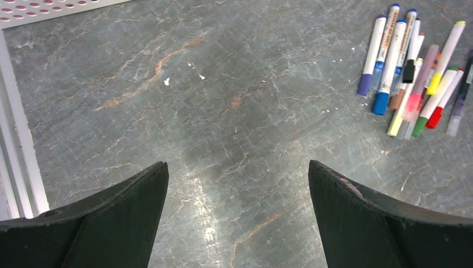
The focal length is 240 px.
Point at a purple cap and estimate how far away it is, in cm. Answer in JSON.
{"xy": [365, 80], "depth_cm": 34.5}
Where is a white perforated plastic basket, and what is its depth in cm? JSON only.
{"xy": [22, 12], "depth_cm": 28.0}
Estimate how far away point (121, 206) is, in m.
0.09
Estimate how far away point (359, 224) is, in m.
0.08
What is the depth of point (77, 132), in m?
0.31
